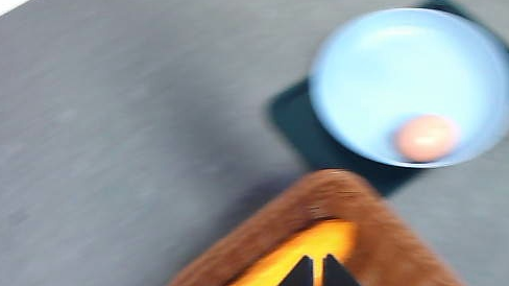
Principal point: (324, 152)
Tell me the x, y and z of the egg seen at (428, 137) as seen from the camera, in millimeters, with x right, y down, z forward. (101, -15, 462)
